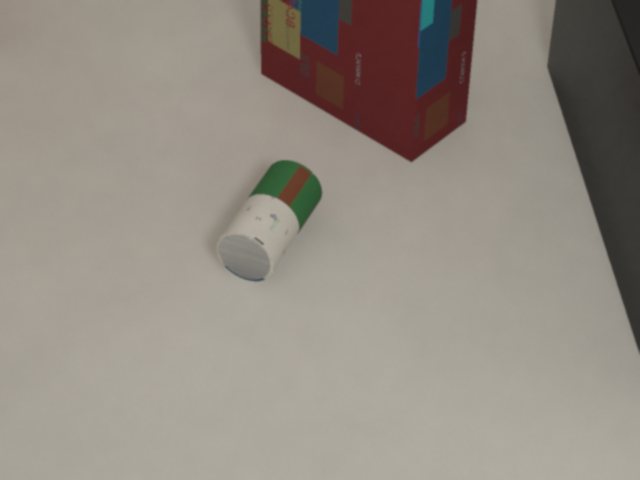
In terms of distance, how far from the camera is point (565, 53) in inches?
32.09

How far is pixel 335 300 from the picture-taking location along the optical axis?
0.741 m

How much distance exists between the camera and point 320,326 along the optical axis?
2.395 feet

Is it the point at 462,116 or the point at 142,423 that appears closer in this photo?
the point at 142,423

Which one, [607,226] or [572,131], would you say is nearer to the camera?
[607,226]

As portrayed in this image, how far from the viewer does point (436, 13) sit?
2.479 ft

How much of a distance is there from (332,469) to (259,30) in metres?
0.273

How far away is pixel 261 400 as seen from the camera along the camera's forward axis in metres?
0.701

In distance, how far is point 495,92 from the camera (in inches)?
33.11

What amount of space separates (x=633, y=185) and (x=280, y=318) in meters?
0.151

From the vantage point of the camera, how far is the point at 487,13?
885mm

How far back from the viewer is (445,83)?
79.1 cm

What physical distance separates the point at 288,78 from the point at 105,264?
138mm

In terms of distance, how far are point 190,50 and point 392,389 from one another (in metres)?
0.232

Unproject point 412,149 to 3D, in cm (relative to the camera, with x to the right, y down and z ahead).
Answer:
(4.1, -4.0, 79.7)

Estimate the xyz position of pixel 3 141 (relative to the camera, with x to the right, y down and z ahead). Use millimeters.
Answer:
(-142, -44, 810)

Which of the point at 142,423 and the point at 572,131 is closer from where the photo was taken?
the point at 142,423
